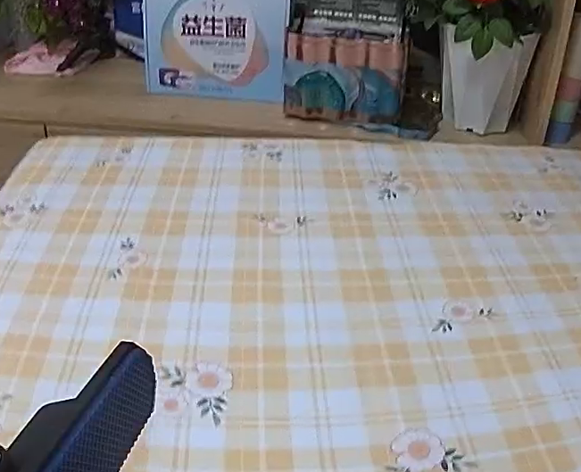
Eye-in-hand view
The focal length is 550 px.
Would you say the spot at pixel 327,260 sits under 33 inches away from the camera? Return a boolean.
true

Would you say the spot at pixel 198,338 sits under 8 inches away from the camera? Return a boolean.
false

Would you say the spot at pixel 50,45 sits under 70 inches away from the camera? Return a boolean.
true

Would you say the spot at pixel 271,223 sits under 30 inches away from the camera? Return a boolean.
true

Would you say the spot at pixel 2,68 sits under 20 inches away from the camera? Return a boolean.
false

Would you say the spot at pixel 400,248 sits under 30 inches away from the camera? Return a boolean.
true

